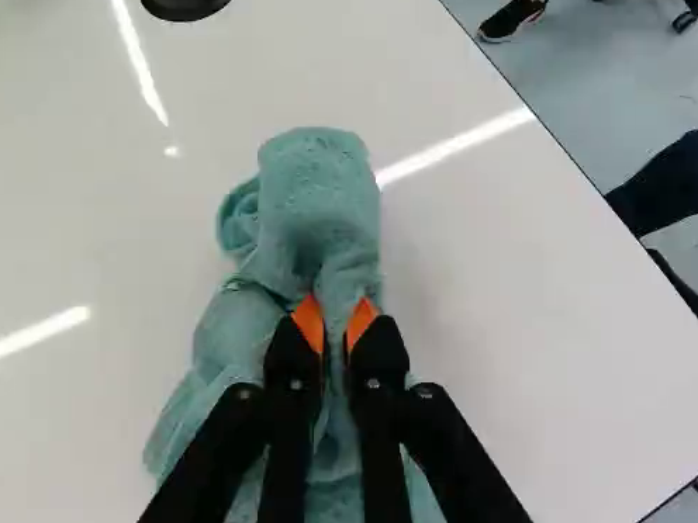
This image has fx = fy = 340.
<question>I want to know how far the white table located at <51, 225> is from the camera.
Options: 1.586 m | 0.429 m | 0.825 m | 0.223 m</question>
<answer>0.223 m</answer>
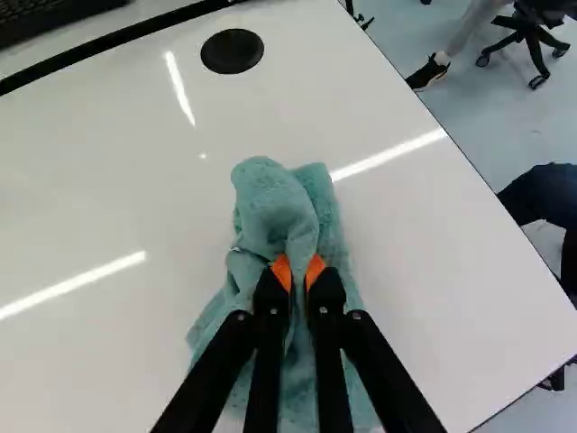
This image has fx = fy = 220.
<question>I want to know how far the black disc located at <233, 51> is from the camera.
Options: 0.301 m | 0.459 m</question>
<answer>0.301 m</answer>
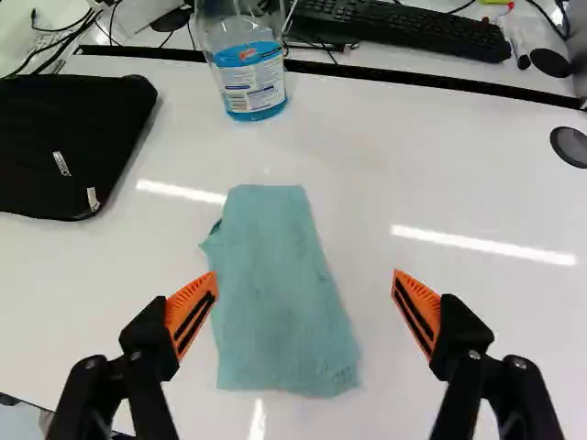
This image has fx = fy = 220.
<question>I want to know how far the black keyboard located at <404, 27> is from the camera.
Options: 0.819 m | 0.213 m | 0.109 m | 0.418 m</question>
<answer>0.418 m</answer>
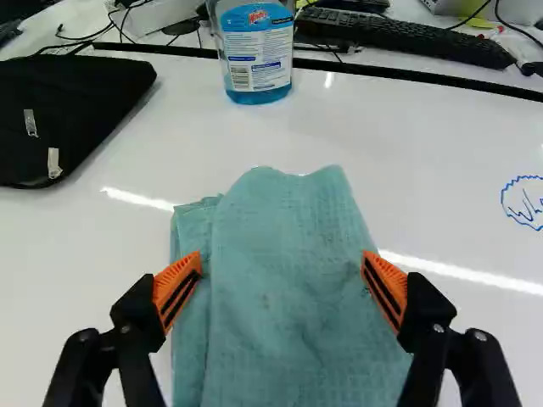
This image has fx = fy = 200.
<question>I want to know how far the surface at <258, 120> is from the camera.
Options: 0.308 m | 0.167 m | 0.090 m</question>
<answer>0.308 m</answer>
